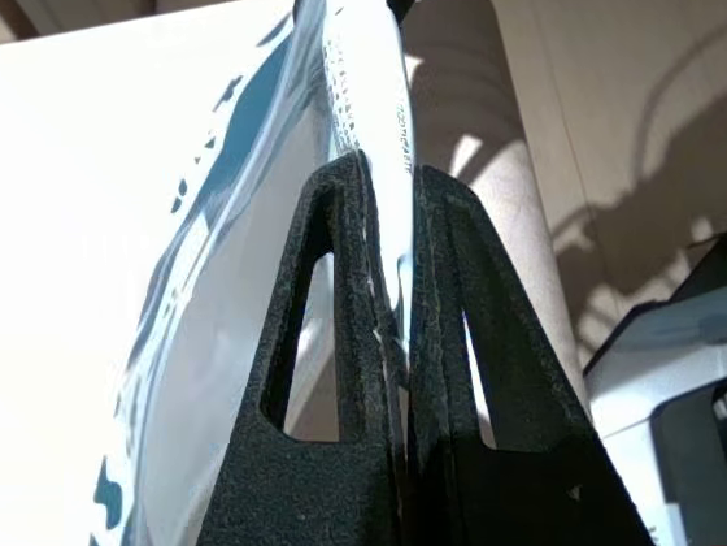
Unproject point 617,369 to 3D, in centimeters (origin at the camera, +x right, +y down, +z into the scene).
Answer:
(22.4, 8.5, 77.3)

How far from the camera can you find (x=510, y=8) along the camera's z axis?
1193 millimetres

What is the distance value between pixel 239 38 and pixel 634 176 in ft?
2.80

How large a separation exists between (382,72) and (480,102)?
17.8 centimetres

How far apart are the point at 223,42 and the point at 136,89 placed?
0.125 feet

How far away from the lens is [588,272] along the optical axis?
104.1cm

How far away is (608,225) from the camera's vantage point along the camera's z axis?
41.65 inches

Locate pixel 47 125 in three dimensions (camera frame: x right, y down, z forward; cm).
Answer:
(-12.2, -5.7, 31.5)

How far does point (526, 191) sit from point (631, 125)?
2.883 feet

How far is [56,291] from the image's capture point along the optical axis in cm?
28.5

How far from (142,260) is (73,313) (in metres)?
0.03

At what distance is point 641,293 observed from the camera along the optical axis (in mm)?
1024

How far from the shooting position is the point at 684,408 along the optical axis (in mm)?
753

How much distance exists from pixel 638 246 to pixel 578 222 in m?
0.07

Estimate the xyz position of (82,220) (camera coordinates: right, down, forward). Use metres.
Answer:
(-0.101, -0.019, 0.296)

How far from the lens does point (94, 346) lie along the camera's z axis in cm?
27.6

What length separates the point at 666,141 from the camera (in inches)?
42.85

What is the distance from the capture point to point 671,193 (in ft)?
3.49
